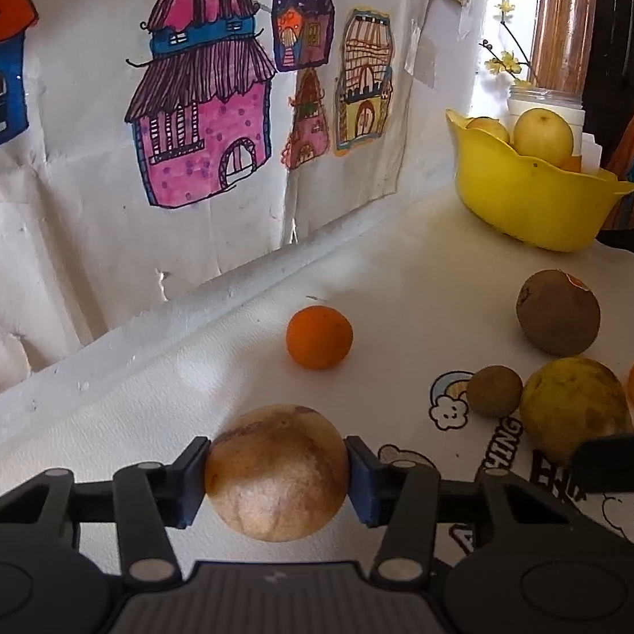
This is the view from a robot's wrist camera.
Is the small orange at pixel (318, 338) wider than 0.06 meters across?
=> no
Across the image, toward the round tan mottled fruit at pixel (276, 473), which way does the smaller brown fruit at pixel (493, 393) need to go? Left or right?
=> left
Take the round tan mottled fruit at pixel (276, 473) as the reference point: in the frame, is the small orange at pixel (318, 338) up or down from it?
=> up
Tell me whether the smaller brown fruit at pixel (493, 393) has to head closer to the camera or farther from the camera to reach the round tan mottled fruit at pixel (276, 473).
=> closer
